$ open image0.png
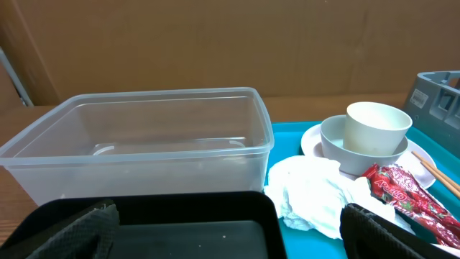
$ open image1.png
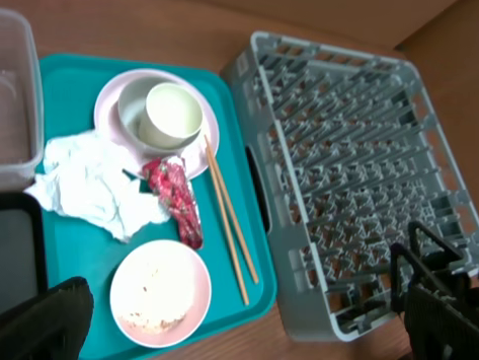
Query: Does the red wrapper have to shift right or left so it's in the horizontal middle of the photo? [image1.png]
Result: Right.
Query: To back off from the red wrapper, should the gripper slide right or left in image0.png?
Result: Left.
